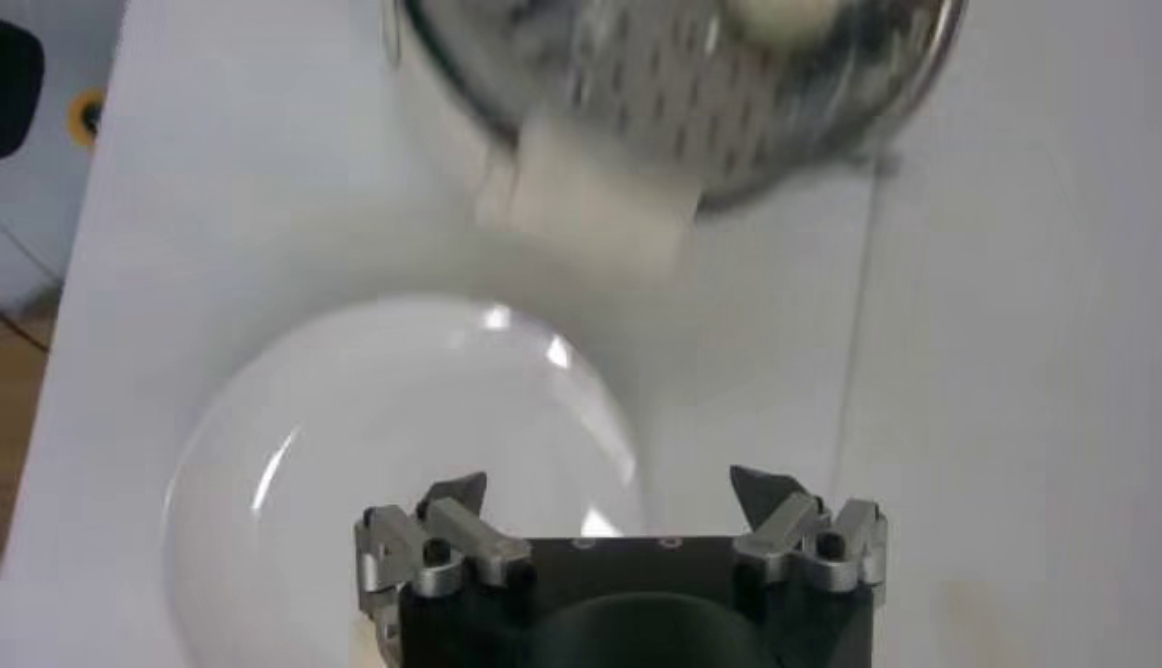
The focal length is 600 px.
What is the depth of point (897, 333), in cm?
54.1
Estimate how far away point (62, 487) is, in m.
0.354
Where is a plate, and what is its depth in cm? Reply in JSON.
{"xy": [365, 454], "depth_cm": 40.6}
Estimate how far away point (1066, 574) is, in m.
0.576
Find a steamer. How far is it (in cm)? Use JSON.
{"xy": [672, 75], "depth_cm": 32.6}
